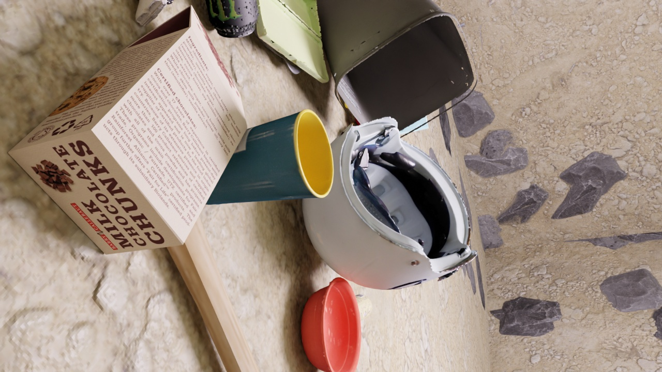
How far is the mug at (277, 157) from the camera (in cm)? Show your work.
Opposite edges: (216, 184), (331, 184)
Actual span ~ 10.6 cm
Apparent span = 331 - 216 = 115 px
Focal length ~ 470 px
Distance = focal length * actual span / apparent span = 470 * 10.6 / 115 = 43.3 cm
